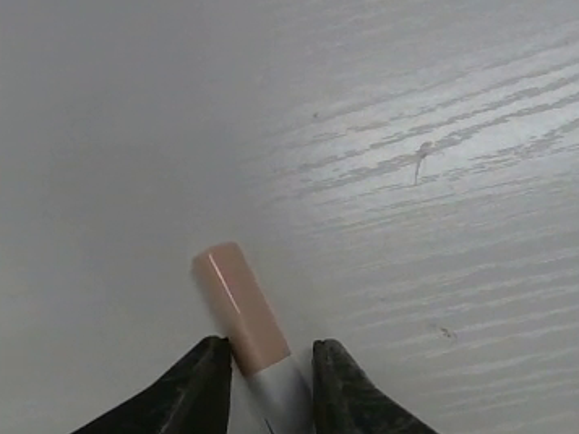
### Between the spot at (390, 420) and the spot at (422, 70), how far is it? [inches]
3.3 inches

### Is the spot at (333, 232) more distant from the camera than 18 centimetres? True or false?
false

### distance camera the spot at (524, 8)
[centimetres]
14.5 centimetres

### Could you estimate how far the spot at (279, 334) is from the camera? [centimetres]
14.0 centimetres

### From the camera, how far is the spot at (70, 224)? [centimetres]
14.9 centimetres

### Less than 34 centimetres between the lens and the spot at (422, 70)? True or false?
true

